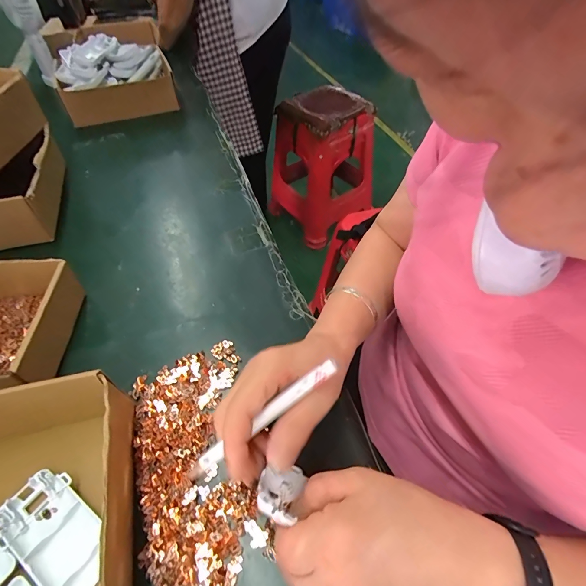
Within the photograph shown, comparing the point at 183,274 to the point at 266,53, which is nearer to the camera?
the point at 183,274

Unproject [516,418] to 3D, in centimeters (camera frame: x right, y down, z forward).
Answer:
(13.6, 7.7, 19.9)

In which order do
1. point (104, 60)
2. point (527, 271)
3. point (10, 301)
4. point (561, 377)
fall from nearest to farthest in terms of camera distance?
point (527, 271) → point (561, 377) → point (10, 301) → point (104, 60)

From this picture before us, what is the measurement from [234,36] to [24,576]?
107.5 cm

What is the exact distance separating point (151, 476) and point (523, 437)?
0.267 meters

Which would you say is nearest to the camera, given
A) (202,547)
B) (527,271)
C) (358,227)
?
(527,271)

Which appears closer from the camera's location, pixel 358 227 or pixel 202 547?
pixel 202 547

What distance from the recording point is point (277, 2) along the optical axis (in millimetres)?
878

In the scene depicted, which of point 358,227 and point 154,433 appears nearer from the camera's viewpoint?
point 154,433

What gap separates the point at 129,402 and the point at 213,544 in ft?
0.446

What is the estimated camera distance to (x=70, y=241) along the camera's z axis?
17.67 inches

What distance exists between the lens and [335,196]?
4.391 ft

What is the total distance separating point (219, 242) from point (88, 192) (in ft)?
0.830

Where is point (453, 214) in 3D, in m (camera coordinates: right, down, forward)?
(0.114, -0.056, 0.233)

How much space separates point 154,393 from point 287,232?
1378 millimetres

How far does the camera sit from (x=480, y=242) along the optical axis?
0.156m

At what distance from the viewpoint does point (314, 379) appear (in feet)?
0.746

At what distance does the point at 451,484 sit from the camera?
325 millimetres

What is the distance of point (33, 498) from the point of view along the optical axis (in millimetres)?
256

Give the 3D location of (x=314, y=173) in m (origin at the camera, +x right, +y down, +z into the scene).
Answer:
(0.080, -0.447, 1.222)

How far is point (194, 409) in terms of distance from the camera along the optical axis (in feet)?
0.981

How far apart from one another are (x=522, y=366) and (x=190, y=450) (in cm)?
25.4

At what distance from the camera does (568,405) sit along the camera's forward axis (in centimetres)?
17.2
